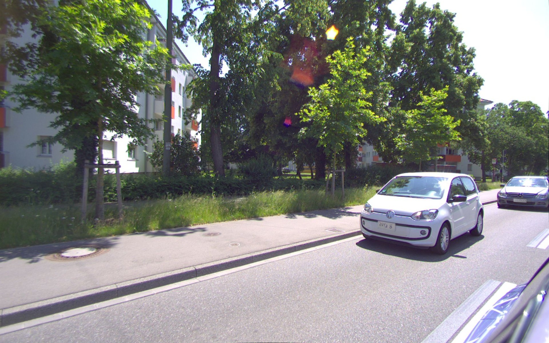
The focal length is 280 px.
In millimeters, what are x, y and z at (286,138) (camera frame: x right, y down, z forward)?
(979, -1763, 17360)

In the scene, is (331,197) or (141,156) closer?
(331,197)

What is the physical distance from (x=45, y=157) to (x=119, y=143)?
487 cm

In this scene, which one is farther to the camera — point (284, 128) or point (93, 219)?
point (284, 128)

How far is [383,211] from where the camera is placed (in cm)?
573

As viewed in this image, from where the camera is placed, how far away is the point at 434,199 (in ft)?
17.8

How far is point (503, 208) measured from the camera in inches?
473

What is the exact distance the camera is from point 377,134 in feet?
59.0

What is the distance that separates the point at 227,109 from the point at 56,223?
8.43 m

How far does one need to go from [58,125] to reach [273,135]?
587 inches

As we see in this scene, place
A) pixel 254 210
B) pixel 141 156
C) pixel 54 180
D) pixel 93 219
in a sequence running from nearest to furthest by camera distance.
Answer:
pixel 93 219 < pixel 254 210 < pixel 54 180 < pixel 141 156

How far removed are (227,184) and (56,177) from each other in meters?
6.03

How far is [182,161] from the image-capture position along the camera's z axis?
42.5ft

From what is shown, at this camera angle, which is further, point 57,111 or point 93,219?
point 93,219

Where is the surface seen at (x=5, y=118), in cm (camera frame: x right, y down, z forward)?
(-1576, -283, 1683)

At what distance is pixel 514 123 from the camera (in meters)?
43.8

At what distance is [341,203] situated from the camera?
1054 cm

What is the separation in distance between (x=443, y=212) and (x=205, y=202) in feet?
17.9

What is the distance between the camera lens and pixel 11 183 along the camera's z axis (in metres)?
8.25

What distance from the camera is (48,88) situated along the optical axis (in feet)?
17.0

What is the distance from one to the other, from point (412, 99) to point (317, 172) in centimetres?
1457

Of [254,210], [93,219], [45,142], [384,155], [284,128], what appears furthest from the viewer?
[384,155]

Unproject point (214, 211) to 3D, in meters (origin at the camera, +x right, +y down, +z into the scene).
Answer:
(-1.49, 1.10, 7.54)
